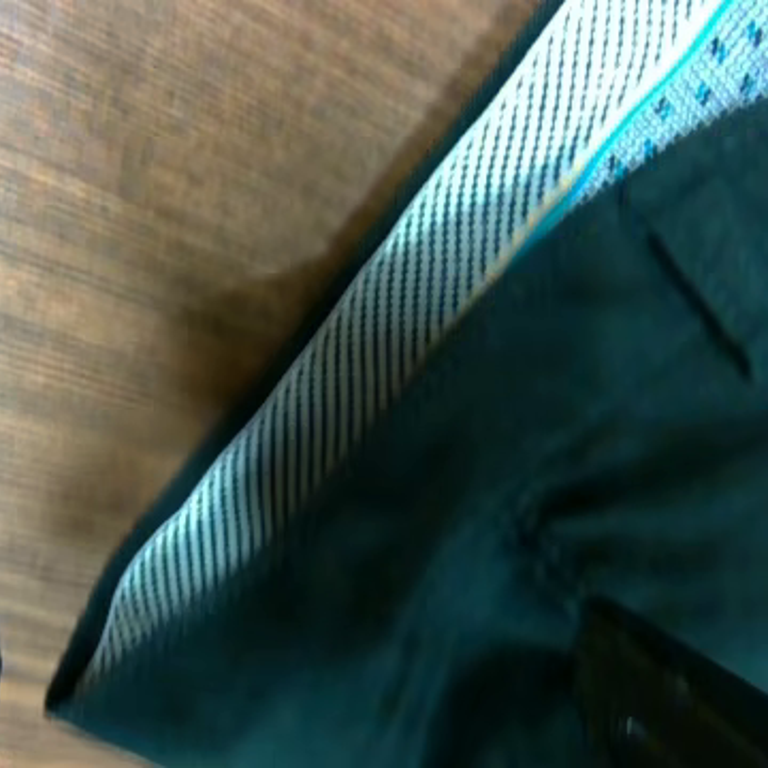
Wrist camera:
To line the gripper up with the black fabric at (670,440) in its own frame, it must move 7 mm up.
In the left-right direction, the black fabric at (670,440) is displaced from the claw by 71 mm right.
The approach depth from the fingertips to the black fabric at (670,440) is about 39 mm.
